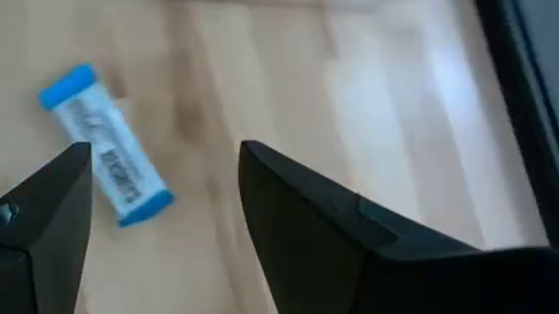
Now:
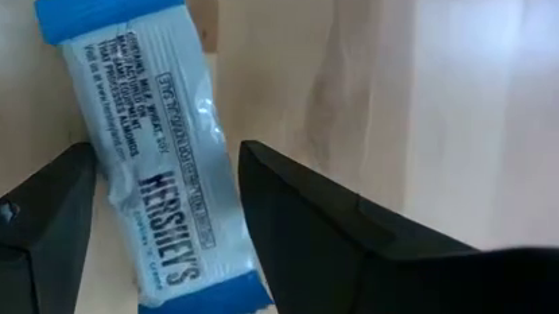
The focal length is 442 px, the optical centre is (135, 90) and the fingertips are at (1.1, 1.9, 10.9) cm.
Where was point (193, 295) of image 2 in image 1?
[140, 206]
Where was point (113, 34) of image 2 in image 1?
[72, 100]
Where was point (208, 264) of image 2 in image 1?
[142, 189]
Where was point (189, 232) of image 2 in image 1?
[129, 175]
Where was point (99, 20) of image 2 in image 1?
[64, 96]
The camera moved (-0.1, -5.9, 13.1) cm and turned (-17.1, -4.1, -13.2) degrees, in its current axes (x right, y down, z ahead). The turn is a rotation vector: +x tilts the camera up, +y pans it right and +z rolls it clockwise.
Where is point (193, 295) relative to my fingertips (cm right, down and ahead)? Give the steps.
Same point in image 1: (140, 206)
Lens distortion: small
With the camera's turn undone = (140, 206) rotated by (17.1, 4.1, 13.2) degrees = (160, 74)
Parallax in y = 74 − 295 = -221 px
Pixels from centre = 74 − 90 = -16 px
Depth = (focal length × move down − pixels from centre × move ahead) ÷ parallax = (442 × (-5.9) − (-16) × 13.1) ÷ (-221) = (-2607.8 − (-209.6)) ÷ (-221) = -2398.2 ÷ (-221) = 10.9 cm
Right of the camera = (x − centre x) × depth ÷ focal length = (193 − 135) × 10.9 ÷ 442 = 1.4 cm
Down from the camera = (y − centre y) × depth ÷ focal length = (295 − 90) × 10.9 ÷ 442 = 5.1 cm
Offset = (right, down, depth) − fingertips = (1.4, 5.1, 10.9) − (1.1, 1.9, 10.9) = (0.3, 3.2, 0.0) cm
Is that point where the fingertips would close? no
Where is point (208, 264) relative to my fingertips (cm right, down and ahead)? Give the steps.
Same point in image 1: (142, 189)
Lens distortion: small
With the camera's turn undone = (142, 189) rotated by (17.1, 4.1, 13.2) degrees = (166, 59)
Parallax in y = 59 − 264 = -205 px
Pixels from centre = 59 − 90 = -31 px
Depth = (focal length × move down − pixels from centre × move ahead) ÷ parallax = (442 × (-5.9) − (-31) × 13.1) ÷ (-205) = (-2607.8 − (-406.1)) ÷ (-205) = -2201.7 ÷ (-205) = 10.7 cm
Right of the camera = (x − centre x) × depth ÷ focal length = (208 − 135) × 10.7 ÷ 442 = 1.8 cm
Down from the camera = (y − centre y) × depth ÷ focal length = (264 − 90) × 10.7 ÷ 442 = 4.2 cm
Offset = (right, down, depth) − fingertips = (1.8, 4.2, 10.7) − (1.1, 1.9, 10.9) = (0.7, 2.3, -0.2) cm
Is that point where the fingertips would close? no
